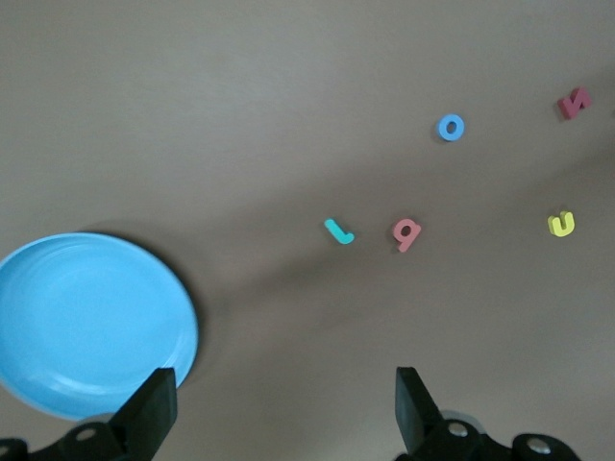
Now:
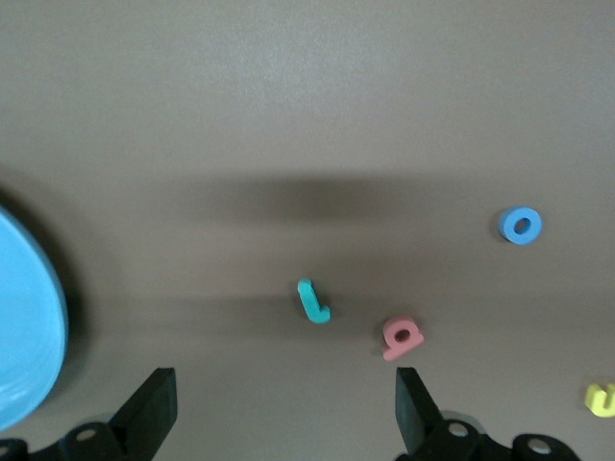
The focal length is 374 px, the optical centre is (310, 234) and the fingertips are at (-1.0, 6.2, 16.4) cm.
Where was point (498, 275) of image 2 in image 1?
[451, 166]
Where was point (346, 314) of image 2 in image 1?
[364, 231]
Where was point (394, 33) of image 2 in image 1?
[321, 41]
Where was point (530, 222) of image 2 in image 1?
[455, 123]
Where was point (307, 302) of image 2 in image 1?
[335, 233]
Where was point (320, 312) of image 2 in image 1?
[346, 235]
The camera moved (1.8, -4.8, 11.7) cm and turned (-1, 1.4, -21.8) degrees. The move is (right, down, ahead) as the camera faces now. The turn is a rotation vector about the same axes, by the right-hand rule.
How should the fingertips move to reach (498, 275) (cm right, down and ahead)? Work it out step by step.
In image 1: (451, 166)
Lens distortion: small
With the camera's turn undone = (451, 166) rotated by (1, -1.4, 21.8) degrees = (457, 215)
Parallax in y = 215 - 275 = -60 px
Pixels from centre = 215 - 234 = -19 px
Depth = (focal length · move down - pixels from centre · move ahead) / parallax = (374 · (-4.8) - (-19) · 11.7) / (-60) = (-1795.2 - (-222.3)) / (-60) = -1572.9 / (-60) = 26.2 cm
Right of the camera = (x - centre x) · depth / focal length = (498 - 310) · 26.2 / 374 = 13.2 cm
Down from the camera = (y - centre y) · depth / focal length = (275 - 234) · 26.2 / 374 = 2.9 cm
Offset = (right, down, depth) - fingertips = (13.2, 2.9, 26.2) - (-1.0, 6.2, 16.4) = (14.2, -3.3, 9.8) cm
Between the fingers? no
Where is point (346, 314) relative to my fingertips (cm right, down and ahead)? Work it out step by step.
In image 1: (364, 231)
Lens distortion: small
With the camera's turn undone = (364, 231) rotated by (1, -1.4, 21.8) degrees = (353, 243)
Parallax in y = 243 - 314 = -71 px
Pixels from centre = 243 - 234 = 9 px
Depth = (focal length · move down - pixels from centre · move ahead) / parallax = (374 · (-4.8) - 9 · 11.7) / (-71) = (-1795.2 - 105.3) / (-71) = -1900.5 / (-71) = 26.8 cm
Right of the camera = (x - centre x) · depth / focal length = (346 - 310) · 26.8 / 374 = 2.6 cm
Down from the camera = (y - centre y) · depth / focal length = (314 - 234) · 26.8 / 374 = 5.7 cm
Offset = (right, down, depth) - fingertips = (2.6, 5.7, 26.8) - (-1.0, 6.2, 16.4) = (3.6, -0.5, 10.4) cm
Between the fingers? no
